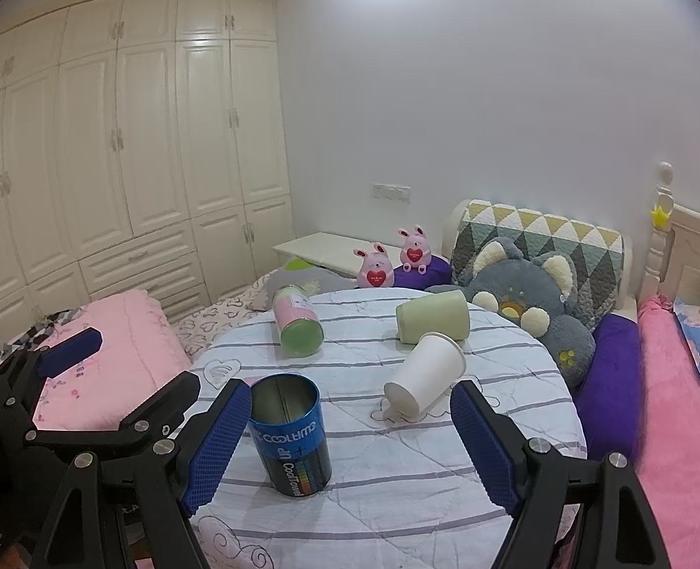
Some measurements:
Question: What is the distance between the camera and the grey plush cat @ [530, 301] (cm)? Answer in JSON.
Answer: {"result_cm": 82.6}

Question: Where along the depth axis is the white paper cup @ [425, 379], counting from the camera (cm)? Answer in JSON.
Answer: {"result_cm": 31.9}

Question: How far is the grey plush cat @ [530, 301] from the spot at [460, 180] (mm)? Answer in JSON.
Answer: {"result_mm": 679}

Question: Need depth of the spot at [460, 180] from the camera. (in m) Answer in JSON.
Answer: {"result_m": 1.268}

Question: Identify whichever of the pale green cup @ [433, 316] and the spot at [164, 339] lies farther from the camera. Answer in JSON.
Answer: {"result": "spot at [164, 339]"}

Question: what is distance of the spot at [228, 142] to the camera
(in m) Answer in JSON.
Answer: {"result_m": 1.779}

